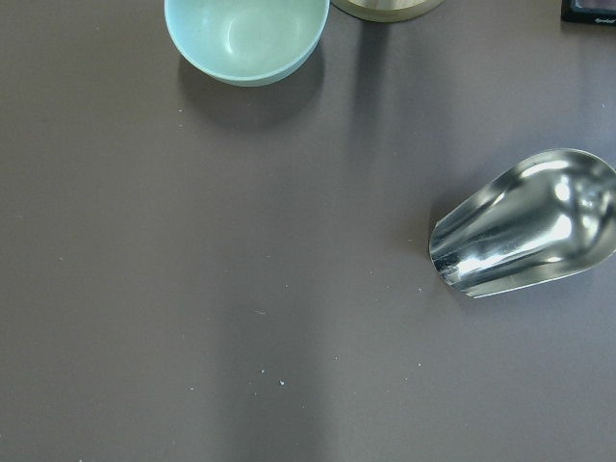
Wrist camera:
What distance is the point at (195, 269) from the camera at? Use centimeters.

39.9 centimeters

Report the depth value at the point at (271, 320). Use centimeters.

39.0 centimeters

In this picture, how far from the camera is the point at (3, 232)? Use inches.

16.4 inches

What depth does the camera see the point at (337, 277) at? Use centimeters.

38.9 centimeters

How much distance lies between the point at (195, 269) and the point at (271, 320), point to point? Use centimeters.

8.2 centimeters

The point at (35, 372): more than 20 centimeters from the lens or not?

yes

